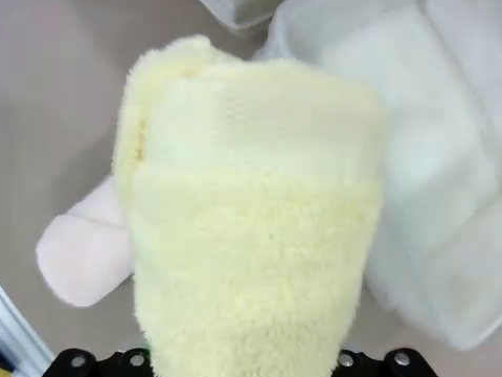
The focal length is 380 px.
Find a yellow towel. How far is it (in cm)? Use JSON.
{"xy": [247, 160], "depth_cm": 7.9}
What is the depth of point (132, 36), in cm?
31.2
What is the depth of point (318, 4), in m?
0.228
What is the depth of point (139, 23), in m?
0.311
